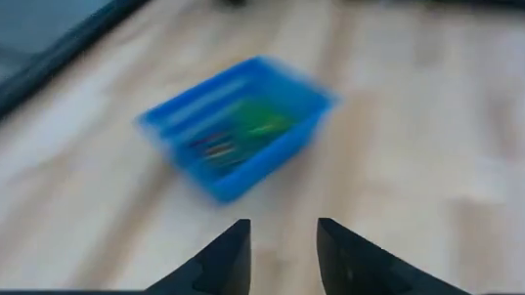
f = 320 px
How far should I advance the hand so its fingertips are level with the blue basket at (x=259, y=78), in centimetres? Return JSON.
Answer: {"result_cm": 29.2}
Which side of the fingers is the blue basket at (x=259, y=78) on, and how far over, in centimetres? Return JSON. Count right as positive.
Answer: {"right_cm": -1.0}
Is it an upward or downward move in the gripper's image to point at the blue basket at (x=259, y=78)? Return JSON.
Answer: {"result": "up"}
